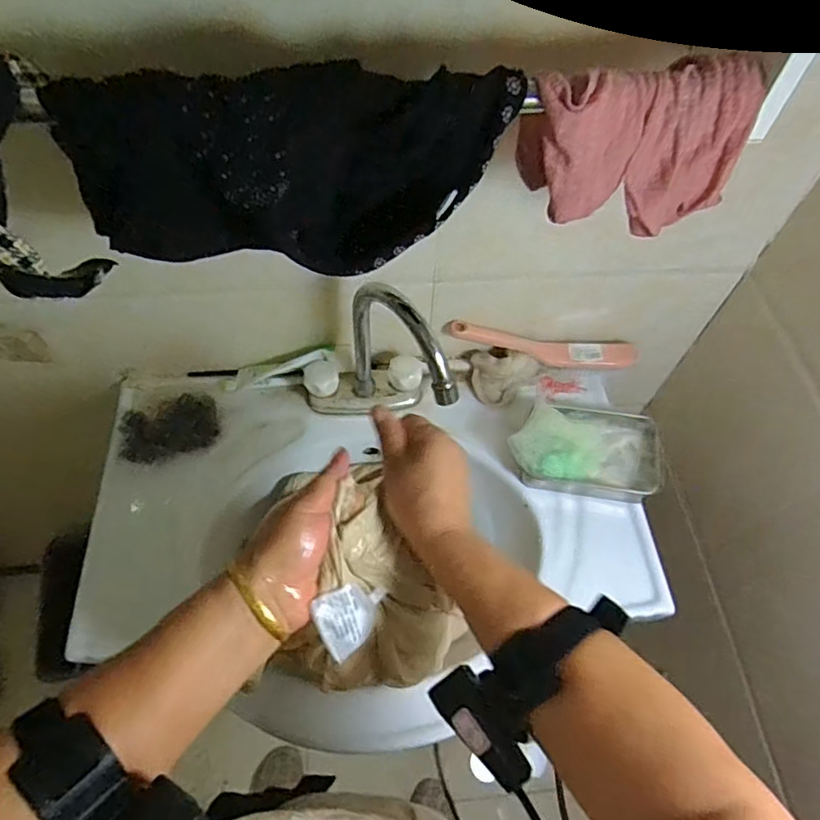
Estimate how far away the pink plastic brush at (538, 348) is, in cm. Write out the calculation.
Opposite edges: (443, 333), (636, 358)
Real size across the line of sight ~ 24.5 cm
Size in pixels = sqrt((636 - 443)**2 + (358 - 333)**2) = 195 px
Focal length ~ 580 px
Depth = focal length * real size / size in pixels = 580 * 24.5 / 195 = 72.9 cm
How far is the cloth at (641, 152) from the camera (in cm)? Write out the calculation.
Opposite edges: (517, 138), (749, 138)
Real size across the line of sight ~ 15.3 cm
Size in pixels = 749 - 517 = 232 px
Depth = focal length * real size / size in pixels = 580 * 15.3 / 232 = 38.2 cm
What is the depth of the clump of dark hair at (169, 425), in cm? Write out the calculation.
Opposite edges: (119, 446), (219, 416)
Real size across the line of sight ~ 12.1 cm
Size in pixels = sqrt((219 - 119)**2 + (446 - 416)**2) = 104 px
Depth = focal length * real size / size in pixels = 580 * 12.1 / 104 = 67.5 cm
